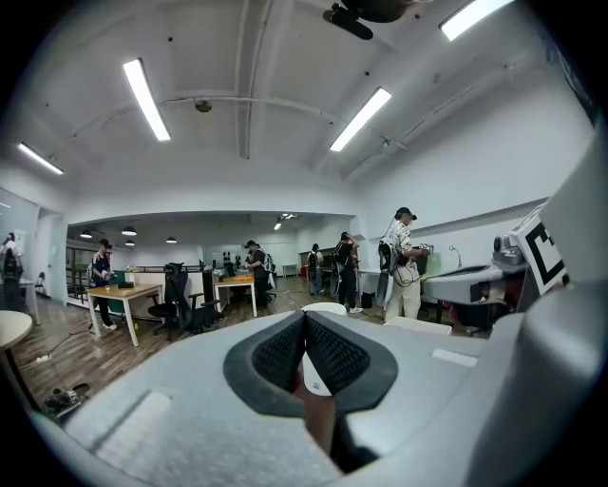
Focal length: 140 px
**Question:** Which is the closer of the two, point 287,232 or point 248,312?
**Answer:** point 248,312

**Question:** Tell me the distance from the viewpoint to point 336,191. Measure in feet.
**Answer:** 11.1

**Question:** What's the camera depth reading for point 246,198? Measure in feet.
**Answer:** 8.8

**Question:** Point 355,128 closer than point 312,214? Yes or no?
**Answer:** Yes

**Question:** Are the camera and point 269,173 separated by more than 20 feet? Yes or no?
**Answer:** No

